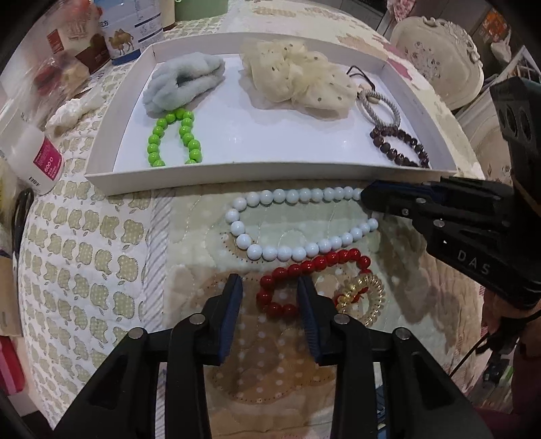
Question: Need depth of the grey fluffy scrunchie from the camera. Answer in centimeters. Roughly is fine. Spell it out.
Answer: Fourteen centimetres.

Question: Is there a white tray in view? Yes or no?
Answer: Yes.

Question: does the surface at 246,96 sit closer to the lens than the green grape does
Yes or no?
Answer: Can't see any green grape.

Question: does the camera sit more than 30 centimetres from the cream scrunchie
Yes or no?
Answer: No.

